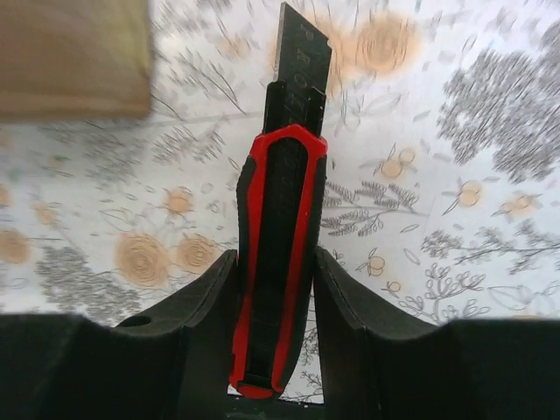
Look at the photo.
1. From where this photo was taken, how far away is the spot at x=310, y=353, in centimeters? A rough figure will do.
Approximately 24 cm
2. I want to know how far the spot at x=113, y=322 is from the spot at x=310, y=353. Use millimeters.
Approximately 151 mm
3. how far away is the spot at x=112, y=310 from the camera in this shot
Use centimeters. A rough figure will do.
Approximately 26 cm
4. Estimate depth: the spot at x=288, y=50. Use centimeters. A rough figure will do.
Approximately 12 cm
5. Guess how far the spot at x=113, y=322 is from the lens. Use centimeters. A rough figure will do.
Approximately 26 cm
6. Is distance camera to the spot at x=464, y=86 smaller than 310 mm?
Yes
